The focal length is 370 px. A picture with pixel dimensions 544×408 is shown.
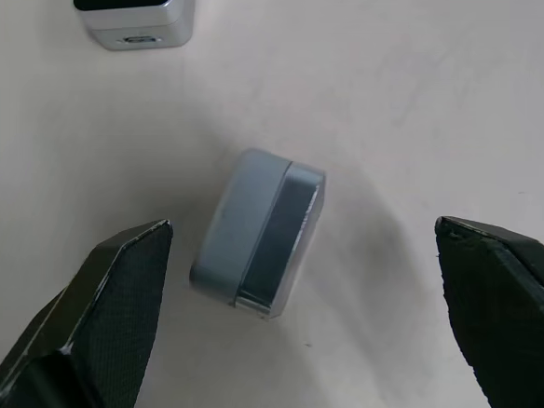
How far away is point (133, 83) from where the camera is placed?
0.158m

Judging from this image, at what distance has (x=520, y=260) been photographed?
2.70 inches

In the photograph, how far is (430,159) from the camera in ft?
0.435

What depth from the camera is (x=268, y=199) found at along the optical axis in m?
0.100

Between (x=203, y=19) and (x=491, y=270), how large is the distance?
0.492 feet

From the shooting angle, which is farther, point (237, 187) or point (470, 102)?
point (470, 102)

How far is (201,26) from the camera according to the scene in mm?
161

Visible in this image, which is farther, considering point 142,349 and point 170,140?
point 170,140

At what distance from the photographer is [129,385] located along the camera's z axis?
0.071 metres

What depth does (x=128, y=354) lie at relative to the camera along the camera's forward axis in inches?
2.78

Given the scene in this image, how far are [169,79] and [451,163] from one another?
0.118m

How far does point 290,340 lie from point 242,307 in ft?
0.108

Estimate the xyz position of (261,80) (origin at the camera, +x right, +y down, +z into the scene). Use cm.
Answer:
(-0.4, -5.0, 15.0)

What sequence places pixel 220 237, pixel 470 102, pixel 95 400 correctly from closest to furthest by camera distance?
pixel 95 400 → pixel 220 237 → pixel 470 102

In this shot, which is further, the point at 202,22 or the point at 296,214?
the point at 202,22

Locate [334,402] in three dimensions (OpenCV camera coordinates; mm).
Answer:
(20, 62, 114)

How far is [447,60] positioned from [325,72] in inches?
1.88

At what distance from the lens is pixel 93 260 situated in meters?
0.069

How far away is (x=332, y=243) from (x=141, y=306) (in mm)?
69

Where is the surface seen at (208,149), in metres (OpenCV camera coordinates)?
(-0.025, -0.021, 0.144)

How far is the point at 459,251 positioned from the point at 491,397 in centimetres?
3.0

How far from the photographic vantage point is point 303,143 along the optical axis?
0.455 feet

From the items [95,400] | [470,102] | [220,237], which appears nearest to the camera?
[95,400]
